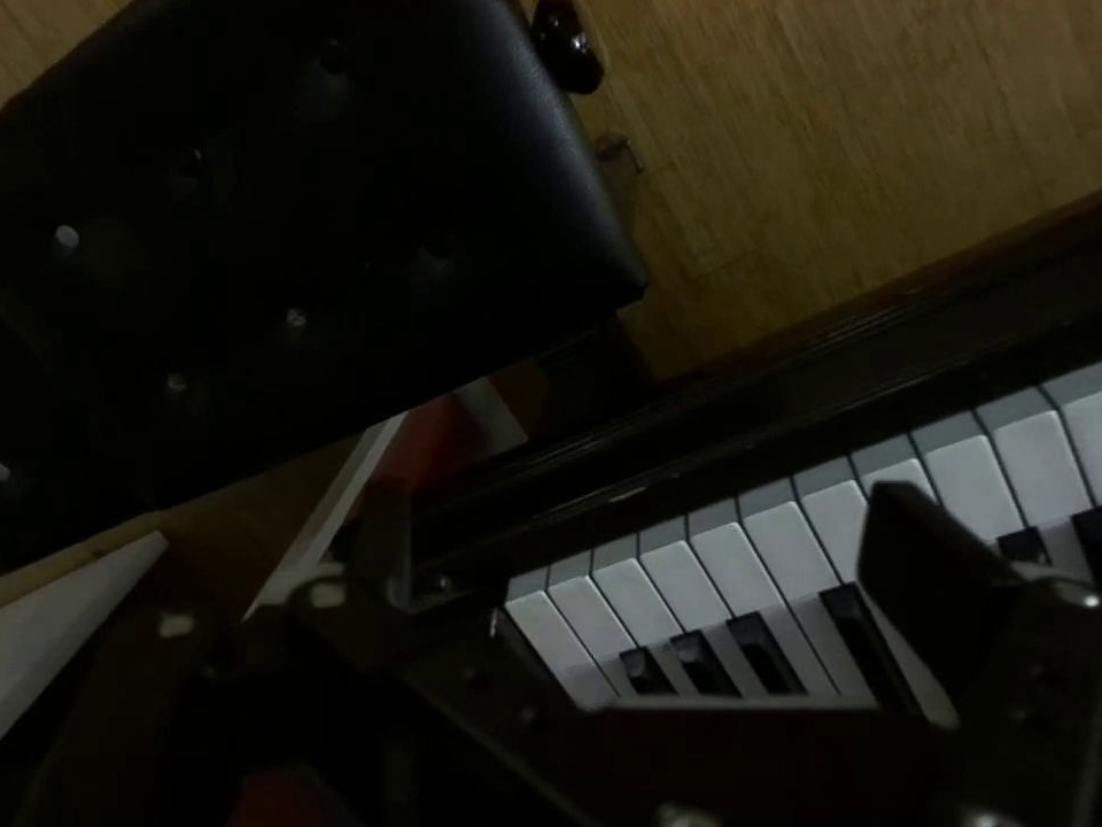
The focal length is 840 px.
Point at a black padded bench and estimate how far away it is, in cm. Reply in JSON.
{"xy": [212, 229], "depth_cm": 63.5}
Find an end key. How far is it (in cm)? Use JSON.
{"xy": [544, 626], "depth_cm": 39.3}
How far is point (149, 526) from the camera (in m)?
1.423
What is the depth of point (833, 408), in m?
0.338
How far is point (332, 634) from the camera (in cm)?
10.7
